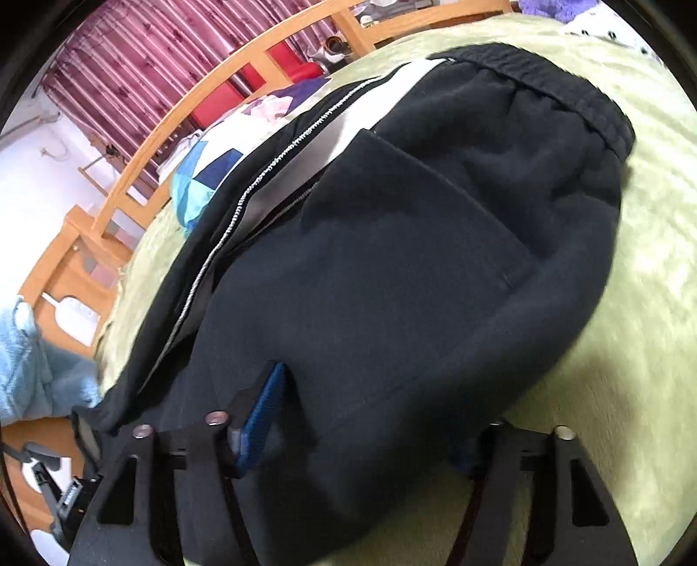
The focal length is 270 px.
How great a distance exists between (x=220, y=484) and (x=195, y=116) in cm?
212.7

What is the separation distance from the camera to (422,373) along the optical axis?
0.086 meters

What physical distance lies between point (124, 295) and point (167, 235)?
0.300 metres

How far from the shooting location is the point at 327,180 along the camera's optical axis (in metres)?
0.134

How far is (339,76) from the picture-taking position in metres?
0.508

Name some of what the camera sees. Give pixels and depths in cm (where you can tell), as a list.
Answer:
- elastic waistband [566,87]
- zip [292,145]: 15.2 cm
- pants [414,271]: 10.9 cm

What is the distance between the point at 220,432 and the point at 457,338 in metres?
0.084

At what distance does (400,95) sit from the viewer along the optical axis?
0.140m

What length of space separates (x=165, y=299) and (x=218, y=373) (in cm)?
7.2

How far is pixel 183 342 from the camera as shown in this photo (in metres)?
0.179

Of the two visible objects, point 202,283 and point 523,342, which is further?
point 202,283

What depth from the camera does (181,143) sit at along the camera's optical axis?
1.328 m

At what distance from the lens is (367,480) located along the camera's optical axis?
79 mm

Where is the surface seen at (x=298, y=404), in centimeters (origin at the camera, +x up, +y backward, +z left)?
(-4.5, -10.5, 2.3)

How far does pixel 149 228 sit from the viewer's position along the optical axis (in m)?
0.705

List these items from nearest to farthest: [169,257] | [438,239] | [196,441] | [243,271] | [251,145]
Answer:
1. [196,441]
2. [438,239]
3. [243,271]
4. [251,145]
5. [169,257]

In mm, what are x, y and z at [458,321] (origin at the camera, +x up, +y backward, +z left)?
(-9, -90, -37)

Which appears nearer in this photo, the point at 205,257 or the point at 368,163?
the point at 368,163
